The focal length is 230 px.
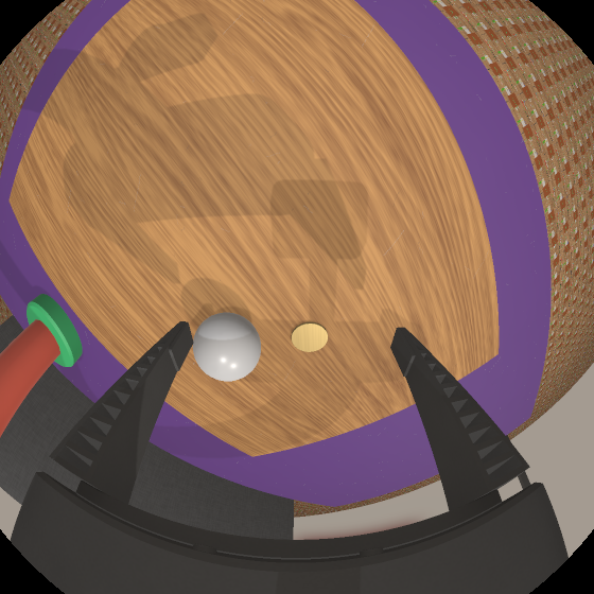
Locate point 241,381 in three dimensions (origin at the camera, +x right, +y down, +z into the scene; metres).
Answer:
(-0.047, 0.071, 0.185)

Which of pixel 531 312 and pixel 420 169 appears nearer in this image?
pixel 420 169

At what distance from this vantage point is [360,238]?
0.418ft

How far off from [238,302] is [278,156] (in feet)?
0.301

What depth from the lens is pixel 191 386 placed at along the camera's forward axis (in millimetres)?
193

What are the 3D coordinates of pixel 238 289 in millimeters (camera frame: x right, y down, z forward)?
(-37, -5, 144)

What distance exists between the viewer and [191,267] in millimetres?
136

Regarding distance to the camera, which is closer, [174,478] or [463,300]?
[463,300]

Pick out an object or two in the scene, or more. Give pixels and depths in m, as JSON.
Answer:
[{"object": "ball", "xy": [226, 347], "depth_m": 0.118}, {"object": "coin", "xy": [309, 336], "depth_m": 0.158}]

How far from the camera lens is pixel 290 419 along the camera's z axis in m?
0.213

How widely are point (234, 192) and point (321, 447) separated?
0.284m

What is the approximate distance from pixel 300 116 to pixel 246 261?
88 mm

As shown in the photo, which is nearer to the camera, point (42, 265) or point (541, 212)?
point (541, 212)

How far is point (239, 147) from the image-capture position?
0.103 meters

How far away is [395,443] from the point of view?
10.02 inches

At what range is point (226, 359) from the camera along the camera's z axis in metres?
0.118

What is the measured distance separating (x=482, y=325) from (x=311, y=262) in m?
0.160

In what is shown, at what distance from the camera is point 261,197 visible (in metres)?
0.117
